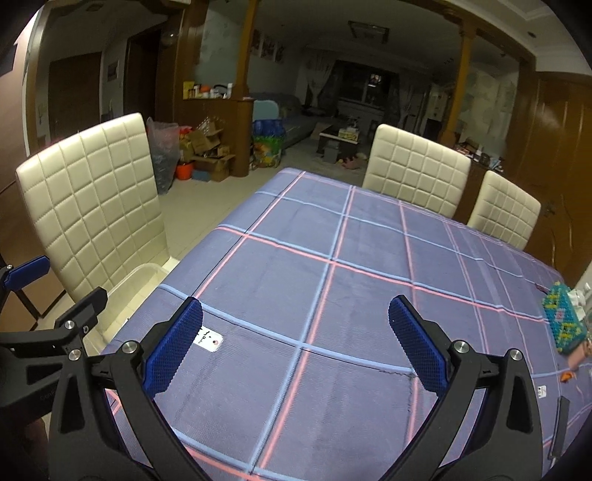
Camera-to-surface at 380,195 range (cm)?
roughly 65 cm

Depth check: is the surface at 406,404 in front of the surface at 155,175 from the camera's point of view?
yep

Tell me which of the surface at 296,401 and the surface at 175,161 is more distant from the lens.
the surface at 175,161

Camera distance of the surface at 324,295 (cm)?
roughly 32 cm

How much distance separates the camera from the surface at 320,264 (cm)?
roughly 37 cm

